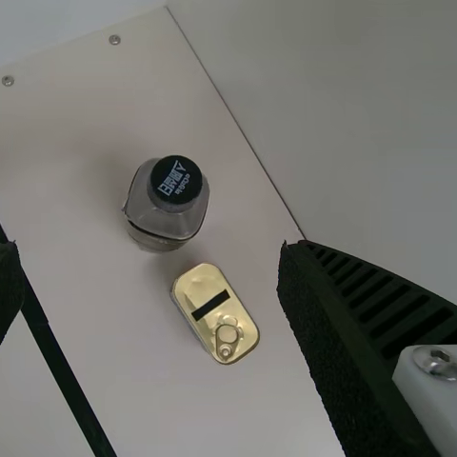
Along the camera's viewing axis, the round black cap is 11 in out.
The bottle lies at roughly 10 in from the camera.
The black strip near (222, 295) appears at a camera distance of 15 in.
